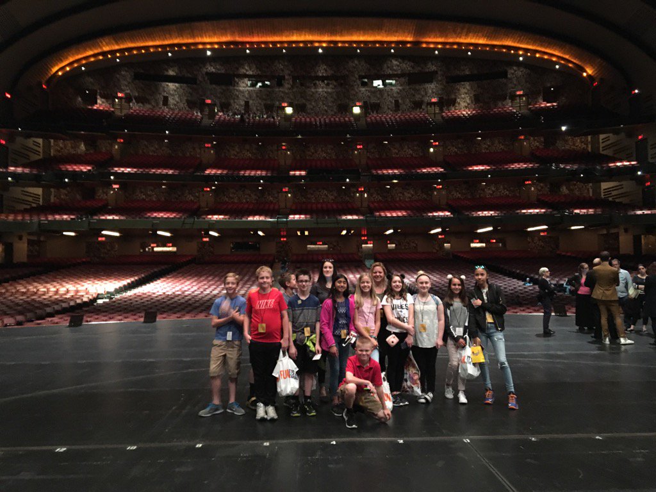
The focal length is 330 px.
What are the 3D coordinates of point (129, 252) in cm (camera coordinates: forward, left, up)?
(2500, 1500, -51)

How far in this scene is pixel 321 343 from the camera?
408 centimetres

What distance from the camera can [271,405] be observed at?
13.0ft

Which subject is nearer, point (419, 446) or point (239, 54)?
point (419, 446)

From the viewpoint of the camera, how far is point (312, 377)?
414 cm

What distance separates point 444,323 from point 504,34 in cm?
2788

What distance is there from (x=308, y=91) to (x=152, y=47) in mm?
12218

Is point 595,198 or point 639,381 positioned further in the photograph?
point 595,198

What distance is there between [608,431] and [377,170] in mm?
23066

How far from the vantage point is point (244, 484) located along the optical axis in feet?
8.85

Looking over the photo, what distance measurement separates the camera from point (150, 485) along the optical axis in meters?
2.72

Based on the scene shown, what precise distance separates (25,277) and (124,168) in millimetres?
9206

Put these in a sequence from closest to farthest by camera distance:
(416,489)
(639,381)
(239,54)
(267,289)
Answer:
(416,489) → (267,289) → (639,381) → (239,54)

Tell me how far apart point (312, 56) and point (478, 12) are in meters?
12.5

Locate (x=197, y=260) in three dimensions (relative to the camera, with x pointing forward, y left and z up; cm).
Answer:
(2500, 987, -109)

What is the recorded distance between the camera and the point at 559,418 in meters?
3.85

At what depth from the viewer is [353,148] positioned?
88.5ft

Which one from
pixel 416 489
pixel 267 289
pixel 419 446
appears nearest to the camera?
pixel 416 489

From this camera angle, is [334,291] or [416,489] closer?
[416,489]

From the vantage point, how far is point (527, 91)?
27031 millimetres

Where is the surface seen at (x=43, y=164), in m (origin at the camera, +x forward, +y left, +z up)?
(22.72, 19.58, 5.62)

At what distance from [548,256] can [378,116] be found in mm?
16732

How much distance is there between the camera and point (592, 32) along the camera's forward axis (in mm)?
22047
